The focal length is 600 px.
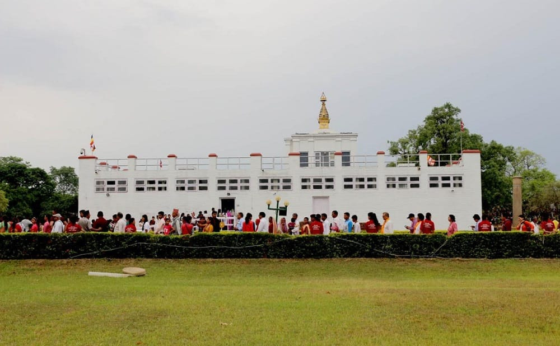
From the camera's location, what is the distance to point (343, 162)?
40500 mm

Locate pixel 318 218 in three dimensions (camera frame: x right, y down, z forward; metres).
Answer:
(1.32, 1.55, 20.36)

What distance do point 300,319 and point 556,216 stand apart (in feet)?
165

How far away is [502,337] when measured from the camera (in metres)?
8.48

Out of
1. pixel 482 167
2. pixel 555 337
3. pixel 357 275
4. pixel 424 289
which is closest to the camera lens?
pixel 555 337

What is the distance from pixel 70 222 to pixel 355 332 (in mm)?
14064

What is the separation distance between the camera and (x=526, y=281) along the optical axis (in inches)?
573

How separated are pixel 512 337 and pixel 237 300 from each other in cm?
493

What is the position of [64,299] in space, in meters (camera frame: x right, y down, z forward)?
(-4.21, 2.46, 11.67)

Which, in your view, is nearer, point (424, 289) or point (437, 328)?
point (437, 328)

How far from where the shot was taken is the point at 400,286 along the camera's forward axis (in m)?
13.7

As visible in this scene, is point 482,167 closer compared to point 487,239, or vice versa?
point 487,239

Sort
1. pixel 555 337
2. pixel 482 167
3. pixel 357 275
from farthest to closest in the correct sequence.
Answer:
1. pixel 482 167
2. pixel 357 275
3. pixel 555 337

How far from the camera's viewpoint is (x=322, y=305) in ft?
35.0

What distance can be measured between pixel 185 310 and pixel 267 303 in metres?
1.55

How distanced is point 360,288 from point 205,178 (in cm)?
2748

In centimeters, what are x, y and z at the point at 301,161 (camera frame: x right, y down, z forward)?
(157, -83, 4344)

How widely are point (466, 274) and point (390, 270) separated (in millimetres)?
2117

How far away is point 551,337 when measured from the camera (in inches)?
331

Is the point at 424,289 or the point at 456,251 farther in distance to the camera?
the point at 456,251

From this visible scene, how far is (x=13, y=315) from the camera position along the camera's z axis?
1002 centimetres

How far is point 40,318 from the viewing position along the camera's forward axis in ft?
32.1

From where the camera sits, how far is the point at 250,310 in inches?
403
